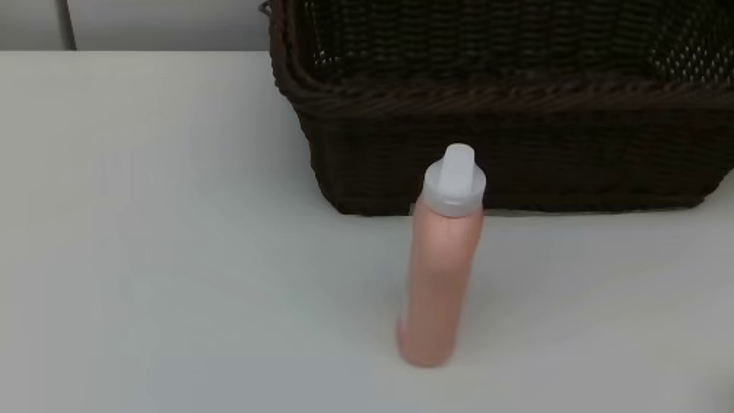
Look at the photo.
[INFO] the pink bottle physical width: 29 mm.
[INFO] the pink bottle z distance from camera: 408 mm.
